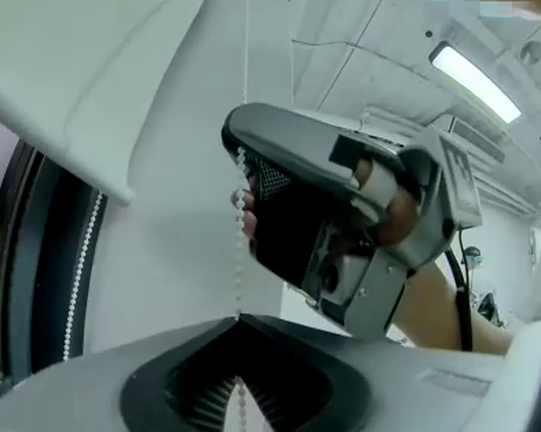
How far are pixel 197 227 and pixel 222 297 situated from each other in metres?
0.09

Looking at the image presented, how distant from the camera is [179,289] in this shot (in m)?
0.21

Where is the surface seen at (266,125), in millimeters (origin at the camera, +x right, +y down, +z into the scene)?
(-1, -49, 109)

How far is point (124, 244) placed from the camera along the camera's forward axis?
8.12 inches

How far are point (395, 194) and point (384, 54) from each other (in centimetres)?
203.0

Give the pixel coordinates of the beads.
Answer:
[240,241]

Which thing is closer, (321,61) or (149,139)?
(149,139)

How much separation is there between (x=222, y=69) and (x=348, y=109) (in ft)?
7.07

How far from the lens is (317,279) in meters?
0.15

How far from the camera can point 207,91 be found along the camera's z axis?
11.09 inches

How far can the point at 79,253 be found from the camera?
0.16 m

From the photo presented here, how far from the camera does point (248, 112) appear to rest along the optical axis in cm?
11.2

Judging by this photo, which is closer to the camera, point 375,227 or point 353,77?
point 375,227

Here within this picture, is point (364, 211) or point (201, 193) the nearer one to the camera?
point (364, 211)

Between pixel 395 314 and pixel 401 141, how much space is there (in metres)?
2.32

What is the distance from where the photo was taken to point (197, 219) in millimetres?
234

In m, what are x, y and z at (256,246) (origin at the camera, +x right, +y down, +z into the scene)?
(-0.009, 0.022, 0.144)

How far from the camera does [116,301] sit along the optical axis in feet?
0.62
